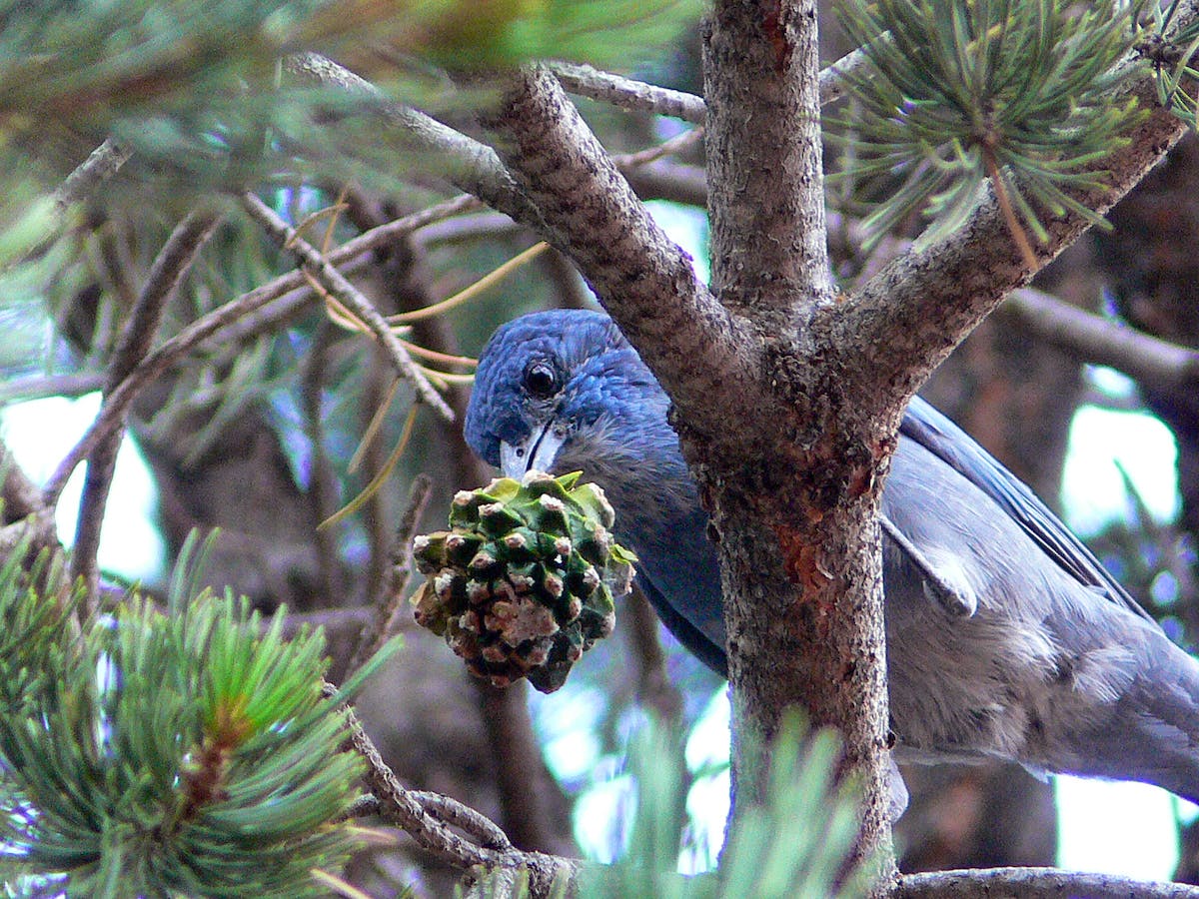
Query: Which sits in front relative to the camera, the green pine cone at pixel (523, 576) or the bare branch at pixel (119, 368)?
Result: the green pine cone
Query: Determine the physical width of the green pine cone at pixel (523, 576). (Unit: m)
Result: 0.051 meters
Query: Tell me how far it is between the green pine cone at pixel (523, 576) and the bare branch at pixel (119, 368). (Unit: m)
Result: 0.186 meters
